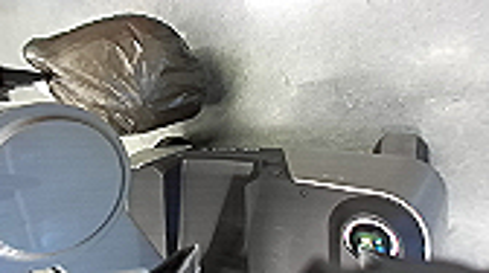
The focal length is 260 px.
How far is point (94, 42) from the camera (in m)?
0.498
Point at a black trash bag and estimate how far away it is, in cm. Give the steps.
Location: (123, 68)
Endpoints: (53, 95), (193, 55)
Apparent size = √((193 - 53)² + (95 - 55)²) = 146 px
Physical size ≈ 29.4 cm
Depth = focal length · physical size / apparent size = 260 · 29.4 / 146 = 52.4 cm
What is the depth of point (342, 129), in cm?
55.6
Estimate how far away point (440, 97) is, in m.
0.457
